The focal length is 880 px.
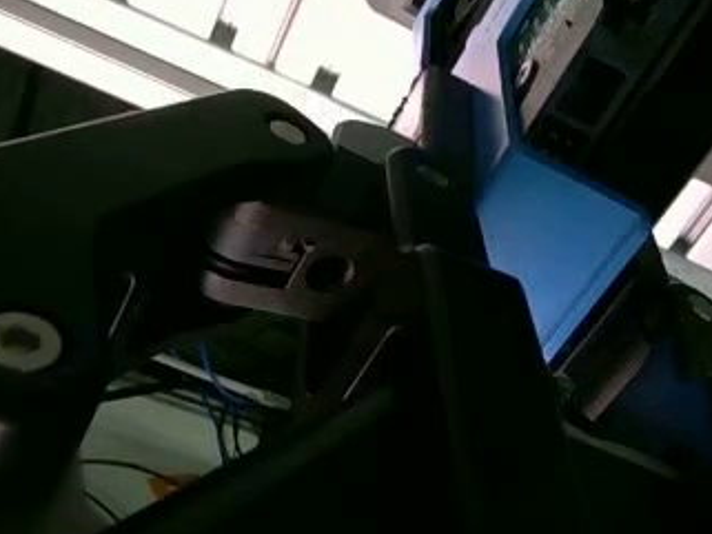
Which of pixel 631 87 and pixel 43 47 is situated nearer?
pixel 631 87

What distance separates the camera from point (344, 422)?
0.081m

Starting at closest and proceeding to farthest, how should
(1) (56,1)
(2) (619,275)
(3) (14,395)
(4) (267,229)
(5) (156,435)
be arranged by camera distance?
(3) (14,395) < (4) (267,229) < (2) (619,275) < (1) (56,1) < (5) (156,435)

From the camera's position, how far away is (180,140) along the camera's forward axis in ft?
0.330

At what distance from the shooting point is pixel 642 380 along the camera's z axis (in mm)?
115

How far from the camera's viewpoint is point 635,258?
0.415ft

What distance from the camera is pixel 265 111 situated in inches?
4.38

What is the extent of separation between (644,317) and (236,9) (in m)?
0.234

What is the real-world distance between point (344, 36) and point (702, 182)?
5.86 inches

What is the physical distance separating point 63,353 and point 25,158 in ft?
0.088

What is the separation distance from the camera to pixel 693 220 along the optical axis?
342 millimetres

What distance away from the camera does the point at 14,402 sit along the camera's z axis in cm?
6.7

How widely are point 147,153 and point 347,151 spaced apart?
32 millimetres

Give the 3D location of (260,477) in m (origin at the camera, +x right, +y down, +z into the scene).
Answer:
(-0.007, 0.017, 0.073)

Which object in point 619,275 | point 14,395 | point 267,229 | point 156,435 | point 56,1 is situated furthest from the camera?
point 156,435

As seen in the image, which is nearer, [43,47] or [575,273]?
[575,273]

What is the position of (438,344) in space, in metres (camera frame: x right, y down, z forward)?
(0.008, 0.007, 0.082)

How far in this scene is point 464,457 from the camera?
0.236ft

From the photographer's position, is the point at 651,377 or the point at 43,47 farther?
the point at 43,47

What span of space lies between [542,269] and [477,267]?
3.6cm

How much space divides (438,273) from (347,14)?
0.784ft

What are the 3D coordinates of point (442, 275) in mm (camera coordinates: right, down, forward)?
(9, 1, 91)

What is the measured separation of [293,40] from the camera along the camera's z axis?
32.0 cm
